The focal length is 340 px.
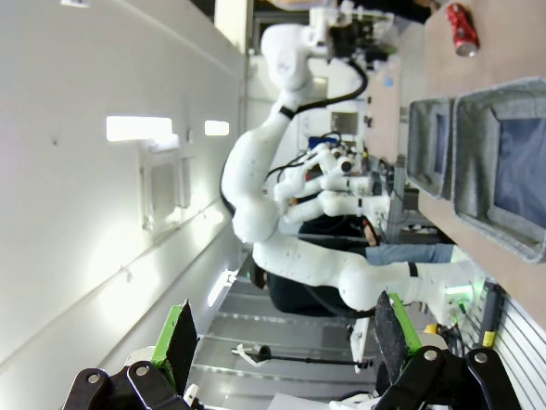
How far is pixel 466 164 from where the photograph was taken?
54.5 cm

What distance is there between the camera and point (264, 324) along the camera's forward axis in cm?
452.3

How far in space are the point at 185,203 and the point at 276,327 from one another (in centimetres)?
220.8

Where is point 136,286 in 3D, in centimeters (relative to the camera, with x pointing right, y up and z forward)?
(-112.3, -66.5, 259.8)

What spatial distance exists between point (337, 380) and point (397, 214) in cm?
299.1

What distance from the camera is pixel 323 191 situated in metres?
2.004

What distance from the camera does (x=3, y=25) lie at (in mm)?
1160

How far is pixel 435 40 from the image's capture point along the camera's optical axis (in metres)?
0.817

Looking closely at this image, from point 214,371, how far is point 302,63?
4029 millimetres

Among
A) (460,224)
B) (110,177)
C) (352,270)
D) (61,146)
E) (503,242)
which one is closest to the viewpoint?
(503,242)

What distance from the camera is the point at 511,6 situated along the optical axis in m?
0.407

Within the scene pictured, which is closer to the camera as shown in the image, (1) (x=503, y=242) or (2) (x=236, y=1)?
(1) (x=503, y=242)

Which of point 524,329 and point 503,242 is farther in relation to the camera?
point 524,329

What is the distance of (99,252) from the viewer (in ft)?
7.116

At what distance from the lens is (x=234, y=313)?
4650 mm

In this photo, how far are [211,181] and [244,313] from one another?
1927 millimetres

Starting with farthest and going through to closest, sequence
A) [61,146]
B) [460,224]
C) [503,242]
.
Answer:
[61,146] → [460,224] → [503,242]

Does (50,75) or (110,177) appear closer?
(50,75)

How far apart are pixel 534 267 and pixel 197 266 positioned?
3.780 meters

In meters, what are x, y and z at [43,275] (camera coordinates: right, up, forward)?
(-1.344, -0.406, 1.638)

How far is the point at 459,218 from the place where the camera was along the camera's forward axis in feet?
1.758

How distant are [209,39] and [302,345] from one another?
163.31 inches

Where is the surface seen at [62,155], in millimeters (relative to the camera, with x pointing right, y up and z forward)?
(-1283, 314, 1790)
